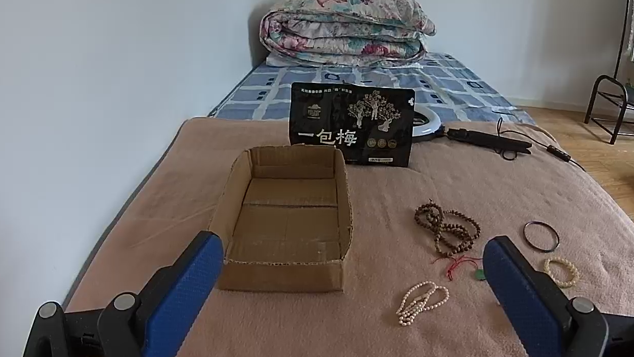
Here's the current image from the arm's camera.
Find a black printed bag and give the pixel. <351, 131>
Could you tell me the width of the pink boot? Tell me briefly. The camera can't see the pink boot from here.
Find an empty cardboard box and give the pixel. <287, 228>
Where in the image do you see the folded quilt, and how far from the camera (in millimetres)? <349, 34>, 1277 mm
